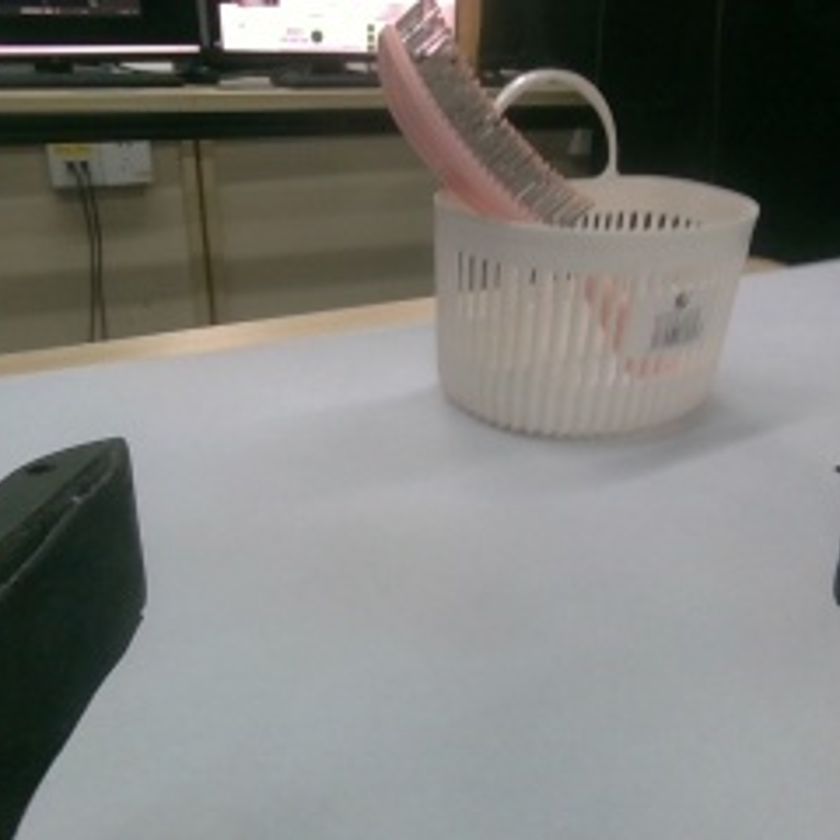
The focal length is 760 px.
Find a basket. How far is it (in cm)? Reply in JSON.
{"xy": [586, 309], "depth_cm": 32.6}
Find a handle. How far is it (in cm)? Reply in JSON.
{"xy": [544, 78], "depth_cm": 38.2}
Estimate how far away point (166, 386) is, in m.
0.402
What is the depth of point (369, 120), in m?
1.546
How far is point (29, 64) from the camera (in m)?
1.540
